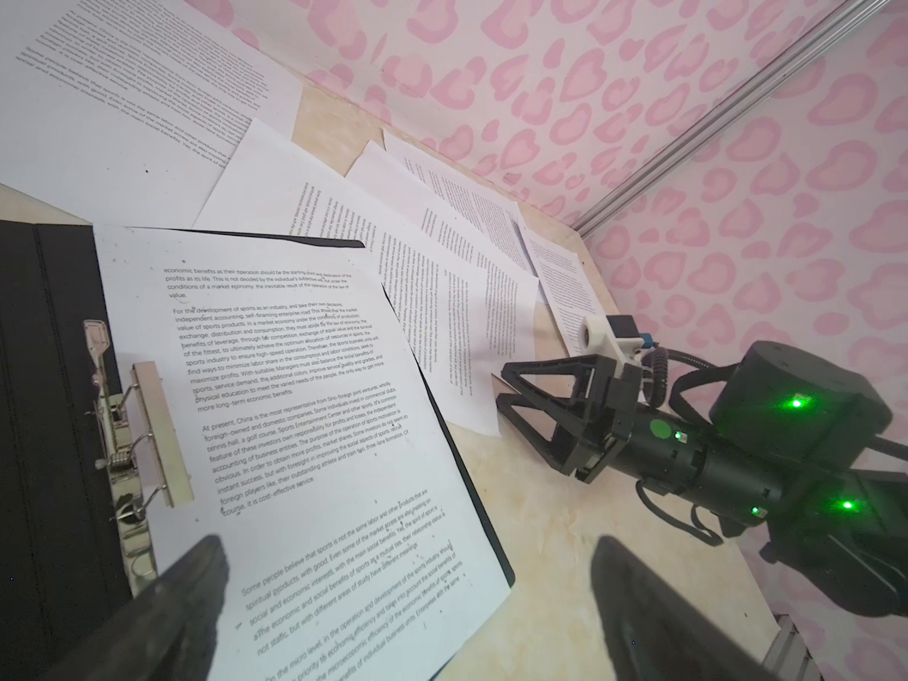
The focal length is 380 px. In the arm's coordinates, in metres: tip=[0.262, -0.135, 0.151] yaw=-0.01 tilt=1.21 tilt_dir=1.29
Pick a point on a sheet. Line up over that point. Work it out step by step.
Sheet: pixel (96, 103)
Spot straight below the gripper: (232, 606)
Error right in the picture ≈ -0.167 m
Error up in the picture ≈ 0.273 m
Picture right, in the arm's axes = (cos(yaw), sin(yaw)) = (cos(-0.01), sin(-0.01)) = (1.000, -0.010)
Picture up, in the arm's axes = (-sin(yaw), cos(yaw)) = (0.010, 1.000)
Move = error right * picture right + error up * picture up = -0.167 * (1.000, -0.010) + 0.273 * (0.010, 1.000) = (-0.164, 0.275) m
New position = tip + move = (0.262, -0.135) + (-0.164, 0.275) = (0.098, 0.140) m
Distance to move = sqrt((-0.164)^2 + 0.275^2) = 0.320 m
Already lined up (within 0.02 m)? 0.320 >= 0.02, so no
